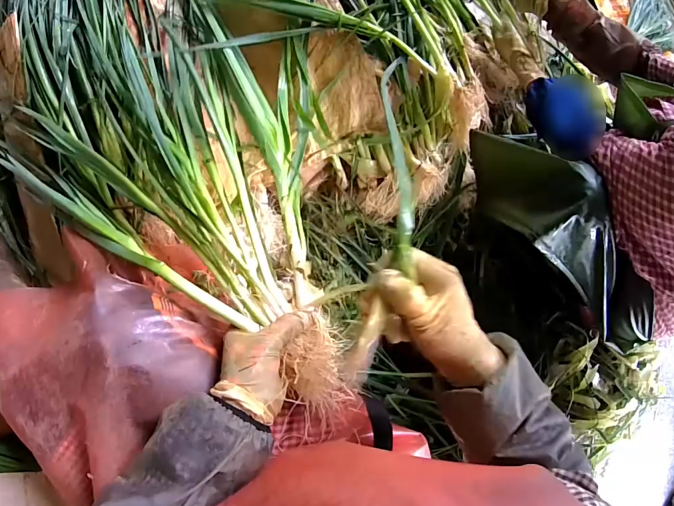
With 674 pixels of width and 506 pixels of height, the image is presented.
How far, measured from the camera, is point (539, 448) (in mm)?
318

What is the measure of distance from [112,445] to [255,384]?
0.518 ft

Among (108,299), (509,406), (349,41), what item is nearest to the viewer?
(509,406)

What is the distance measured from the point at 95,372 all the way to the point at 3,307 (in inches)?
8.08

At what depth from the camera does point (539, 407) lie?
32.9 centimetres

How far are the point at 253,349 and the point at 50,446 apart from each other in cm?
25.3

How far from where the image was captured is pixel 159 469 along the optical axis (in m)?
0.299

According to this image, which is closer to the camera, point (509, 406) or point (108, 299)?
point (509, 406)

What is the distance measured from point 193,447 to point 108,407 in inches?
3.76

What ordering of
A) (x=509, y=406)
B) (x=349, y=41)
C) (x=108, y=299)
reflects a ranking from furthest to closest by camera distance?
(x=349, y=41), (x=108, y=299), (x=509, y=406)

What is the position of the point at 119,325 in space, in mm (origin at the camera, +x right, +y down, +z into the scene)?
(-200, 71, 342)

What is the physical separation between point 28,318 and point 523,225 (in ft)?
2.118

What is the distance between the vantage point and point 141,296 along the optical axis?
0.372m

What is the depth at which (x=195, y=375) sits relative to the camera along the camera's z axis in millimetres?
364

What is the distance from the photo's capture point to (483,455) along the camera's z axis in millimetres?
335

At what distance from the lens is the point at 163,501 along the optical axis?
26.2 cm

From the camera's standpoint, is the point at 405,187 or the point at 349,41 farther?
the point at 349,41

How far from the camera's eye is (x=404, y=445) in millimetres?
440

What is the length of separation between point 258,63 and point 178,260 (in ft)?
1.111

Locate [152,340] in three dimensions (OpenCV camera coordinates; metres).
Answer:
(-0.171, 0.085, 0.353)

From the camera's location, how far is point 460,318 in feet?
1.035

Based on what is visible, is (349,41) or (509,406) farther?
(349,41)

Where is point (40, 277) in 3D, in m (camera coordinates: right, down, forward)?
(-0.511, 0.048, 0.579)
